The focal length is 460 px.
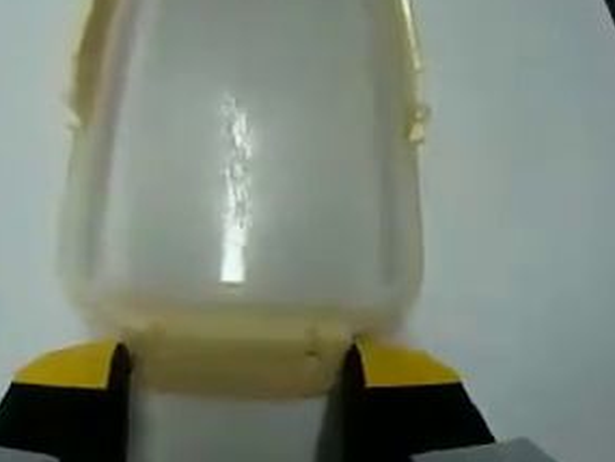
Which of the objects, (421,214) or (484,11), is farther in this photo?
(484,11)

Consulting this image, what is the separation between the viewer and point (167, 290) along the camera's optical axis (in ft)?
0.414

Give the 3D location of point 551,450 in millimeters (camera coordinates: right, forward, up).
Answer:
(91, 139, -86)

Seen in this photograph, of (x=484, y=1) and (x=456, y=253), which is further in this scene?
(x=484, y=1)

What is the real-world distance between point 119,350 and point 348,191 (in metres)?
0.080

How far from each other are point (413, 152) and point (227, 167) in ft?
0.200

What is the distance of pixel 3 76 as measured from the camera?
0.454ft

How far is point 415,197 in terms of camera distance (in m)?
0.146

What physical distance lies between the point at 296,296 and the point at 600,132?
0.483 ft

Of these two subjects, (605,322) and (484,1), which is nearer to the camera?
(605,322)

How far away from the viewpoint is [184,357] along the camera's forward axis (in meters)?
0.122

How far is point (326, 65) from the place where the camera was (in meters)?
0.146

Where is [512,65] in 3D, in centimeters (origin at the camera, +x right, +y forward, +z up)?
(8.7, 16.7, 6.3)

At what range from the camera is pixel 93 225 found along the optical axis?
12.8 centimetres

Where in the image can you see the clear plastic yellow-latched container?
(238, 147)

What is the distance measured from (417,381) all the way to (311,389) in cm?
4.0

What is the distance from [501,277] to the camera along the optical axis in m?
0.148

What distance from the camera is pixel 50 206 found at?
0.437 feet
